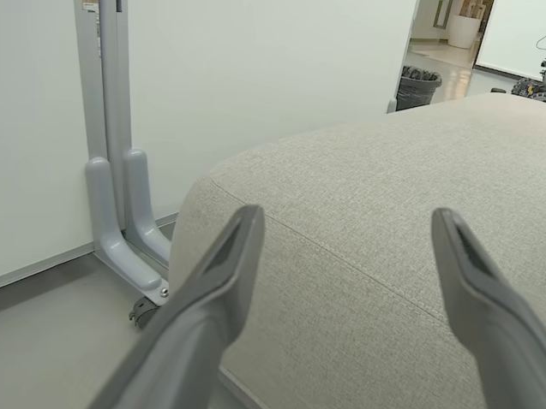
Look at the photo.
Which has the larger distance to the camera, the spot at (449, 406) or the spot at (193, 19)? Answer in a sentence.
The spot at (193, 19) is further away.

I need to know if the spot at (414, 202) is closer than 300 millimetres to the camera.
No.

How far is the spot at (57, 400) from where the picture was taken? Use mm. Tell me briefly.
About 604 millimetres from the camera.

What's the z-distance of the spot at (496, 53) from the camera? Use mm. Tell me briefly.
Roughly 3761 millimetres from the viewpoint.

Work out how far the spot at (489, 299) is from the camera's viewpoint. Use mm. Answer in a sentence.
It's roughly 72 millimetres from the lens.

Check: the spot at (53, 29) nearer than 300 millimetres to camera?
No.

